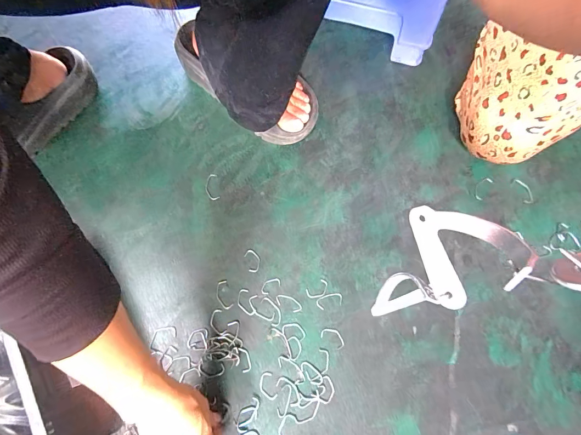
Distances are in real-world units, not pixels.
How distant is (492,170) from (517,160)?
7.4cm

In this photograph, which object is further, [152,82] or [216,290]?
[152,82]

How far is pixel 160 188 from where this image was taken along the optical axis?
18.90 inches

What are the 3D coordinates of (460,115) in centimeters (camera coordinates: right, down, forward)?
(23.6, -14.2, 46.4)

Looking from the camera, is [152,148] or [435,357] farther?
[152,148]

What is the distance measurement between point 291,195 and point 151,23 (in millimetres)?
383

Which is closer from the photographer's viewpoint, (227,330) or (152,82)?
(227,330)

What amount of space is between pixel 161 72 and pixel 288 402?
0.52 metres

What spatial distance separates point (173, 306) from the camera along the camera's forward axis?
17.15 inches

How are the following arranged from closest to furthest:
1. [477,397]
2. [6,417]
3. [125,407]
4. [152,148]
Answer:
[125,407] < [6,417] < [477,397] < [152,148]

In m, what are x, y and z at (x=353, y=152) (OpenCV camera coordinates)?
(0.093, -0.099, 0.498)

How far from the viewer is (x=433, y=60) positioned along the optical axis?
539 millimetres

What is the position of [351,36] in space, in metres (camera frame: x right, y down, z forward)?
(0.098, -0.293, 0.533)

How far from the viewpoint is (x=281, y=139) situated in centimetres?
48.4

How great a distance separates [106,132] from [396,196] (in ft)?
1.48

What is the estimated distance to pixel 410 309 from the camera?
441 mm

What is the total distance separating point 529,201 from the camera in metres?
0.48

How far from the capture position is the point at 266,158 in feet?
1.62

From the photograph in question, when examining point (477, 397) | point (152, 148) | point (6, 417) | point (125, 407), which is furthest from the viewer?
point (152, 148)

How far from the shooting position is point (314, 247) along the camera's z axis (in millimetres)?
459

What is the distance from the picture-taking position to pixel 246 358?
16.50 inches

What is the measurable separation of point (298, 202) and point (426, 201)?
0.607 ft

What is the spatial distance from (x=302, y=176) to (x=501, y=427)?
40.4cm
